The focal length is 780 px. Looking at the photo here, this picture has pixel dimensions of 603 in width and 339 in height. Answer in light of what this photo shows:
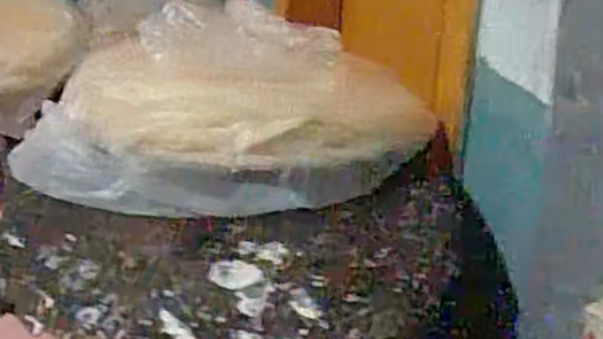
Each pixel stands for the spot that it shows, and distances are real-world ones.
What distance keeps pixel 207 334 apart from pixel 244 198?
231 millimetres

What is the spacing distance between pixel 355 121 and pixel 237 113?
6.55 inches

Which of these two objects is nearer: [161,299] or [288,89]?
[161,299]

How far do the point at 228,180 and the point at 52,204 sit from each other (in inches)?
9.85

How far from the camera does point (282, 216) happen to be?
1055 millimetres

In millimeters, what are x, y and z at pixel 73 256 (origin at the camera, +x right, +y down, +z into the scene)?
(-293, 112, 989)

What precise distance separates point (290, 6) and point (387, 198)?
0.339m

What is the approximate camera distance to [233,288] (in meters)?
0.950

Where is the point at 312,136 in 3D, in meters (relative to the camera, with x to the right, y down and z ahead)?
(0.015, -0.047, 1.106)

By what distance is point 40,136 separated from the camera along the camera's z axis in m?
1.177

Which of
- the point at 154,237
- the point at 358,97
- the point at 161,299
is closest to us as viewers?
the point at 161,299

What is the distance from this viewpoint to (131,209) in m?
1.067

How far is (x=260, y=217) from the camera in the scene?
1055 millimetres

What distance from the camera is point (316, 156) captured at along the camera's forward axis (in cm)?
109.6

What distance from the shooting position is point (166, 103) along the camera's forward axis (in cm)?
111.1

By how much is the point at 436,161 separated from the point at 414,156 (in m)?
0.030

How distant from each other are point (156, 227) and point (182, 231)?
3.8 centimetres

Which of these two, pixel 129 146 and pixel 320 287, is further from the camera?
pixel 129 146

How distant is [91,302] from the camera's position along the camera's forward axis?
0.921m

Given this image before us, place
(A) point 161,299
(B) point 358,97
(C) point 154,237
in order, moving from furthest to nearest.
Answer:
(B) point 358,97
(C) point 154,237
(A) point 161,299

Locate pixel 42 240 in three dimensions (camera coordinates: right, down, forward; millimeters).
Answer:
(-344, 95, 1019)

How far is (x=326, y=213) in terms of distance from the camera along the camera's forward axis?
1056mm
